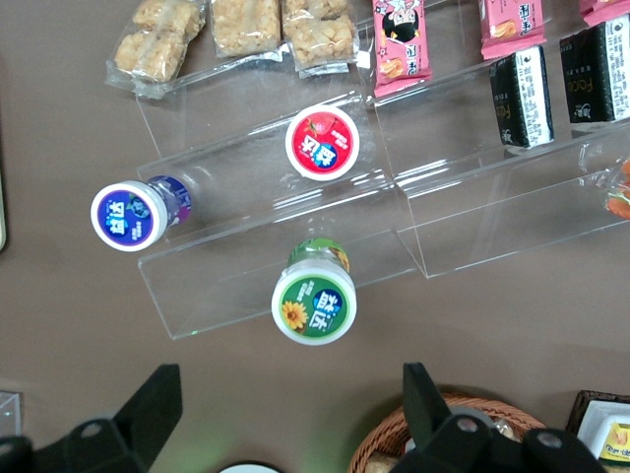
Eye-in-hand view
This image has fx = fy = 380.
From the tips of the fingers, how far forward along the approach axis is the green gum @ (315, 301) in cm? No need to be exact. 9
